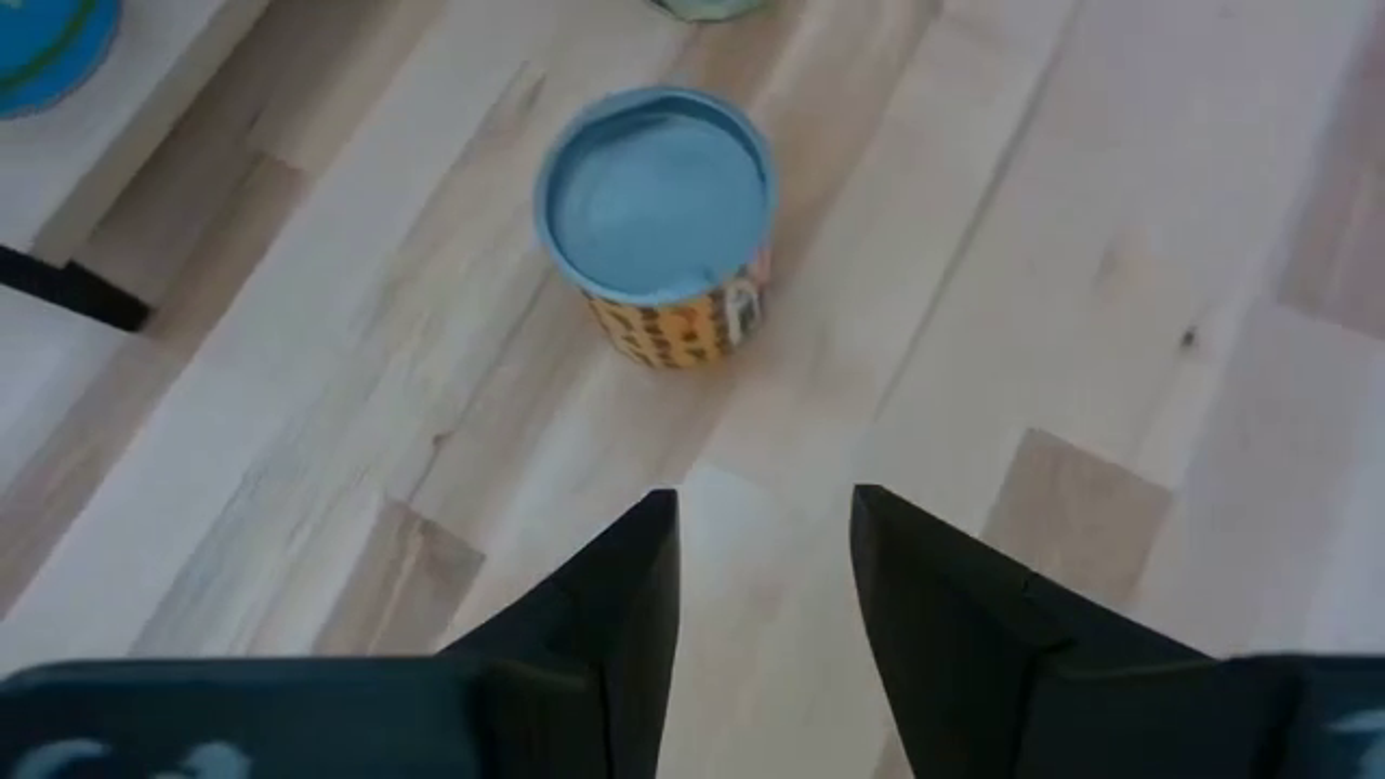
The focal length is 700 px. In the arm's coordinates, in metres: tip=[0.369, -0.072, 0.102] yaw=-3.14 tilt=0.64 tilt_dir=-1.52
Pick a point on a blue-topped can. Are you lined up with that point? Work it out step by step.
Blue-topped can: at (55, 65)
Where the gripper would land if lowered vertically: (747, 562)
Offset right in the picture ≈ -0.212 m
Offset up in the picture ≈ 0.146 m
Picture right, in the arm's axes = (cos(yaw), sin(yaw)) = (cos(-3.14), sin(-3.14)) = (-1.000, -0.002)
Picture up, in the arm's axes = (-sin(yaw), cos(yaw)) = (0.002, -1.000)
Move = offset right · picture right + offset up · picture up = -0.212 · (-1.000, -0.002) + 0.146 · (0.002, -1.000) = (0.212, -0.146) m
New position = tip + move = (0.369, -0.072) + (0.212, -0.146) = (0.581, -0.218) m
Distance to move = √(0.212² + (-0.146)²) = 0.257 m
Lined up (within 0.02 m)? 0.257 ≥ 0.02, so no
